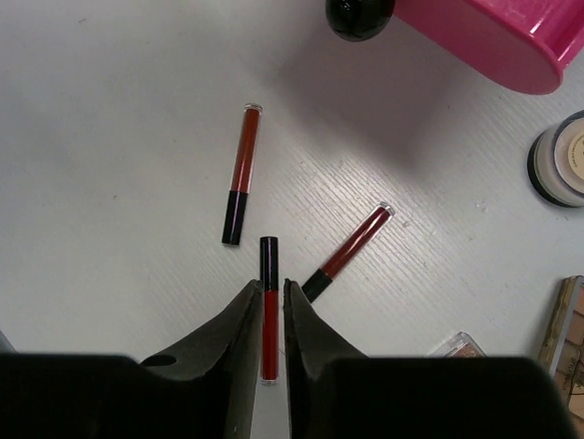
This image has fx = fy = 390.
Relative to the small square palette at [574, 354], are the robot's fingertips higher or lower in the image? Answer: In the image, the robot's fingertips appear higher than the small square palette at [574, 354].
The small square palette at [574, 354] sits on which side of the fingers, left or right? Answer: Right, as far as I can tell.
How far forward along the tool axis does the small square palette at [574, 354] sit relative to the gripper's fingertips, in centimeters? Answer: I'd say 2.4 cm.
